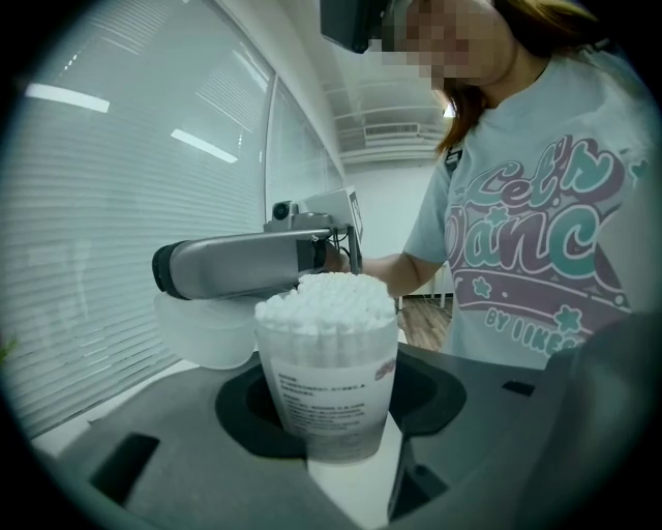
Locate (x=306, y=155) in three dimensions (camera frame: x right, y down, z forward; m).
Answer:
(-0.270, -0.972, 1.211)

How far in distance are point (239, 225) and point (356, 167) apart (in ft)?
9.273

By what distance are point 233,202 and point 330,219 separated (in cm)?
60.6

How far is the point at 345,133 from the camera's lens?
2222 mm

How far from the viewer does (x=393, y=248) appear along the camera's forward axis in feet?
8.705

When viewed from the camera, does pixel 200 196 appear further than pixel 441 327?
No

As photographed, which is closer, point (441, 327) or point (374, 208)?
point (441, 327)

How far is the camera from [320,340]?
4.8 centimetres

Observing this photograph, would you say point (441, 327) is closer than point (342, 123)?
Yes

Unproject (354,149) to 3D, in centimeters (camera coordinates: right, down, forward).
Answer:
(29.9, -201.9, 235.9)

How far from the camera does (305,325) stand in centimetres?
5.0

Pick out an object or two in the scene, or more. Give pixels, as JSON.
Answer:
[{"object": "clear cotton swab container", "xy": [329, 383]}, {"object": "translucent lid", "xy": [206, 332]}]

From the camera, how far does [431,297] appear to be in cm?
275.0

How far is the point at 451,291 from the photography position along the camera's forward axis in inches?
102.00

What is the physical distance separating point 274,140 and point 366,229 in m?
2.154

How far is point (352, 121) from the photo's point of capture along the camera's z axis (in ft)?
6.615

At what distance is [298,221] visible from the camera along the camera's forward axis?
0.142 metres

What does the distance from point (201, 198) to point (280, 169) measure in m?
0.587
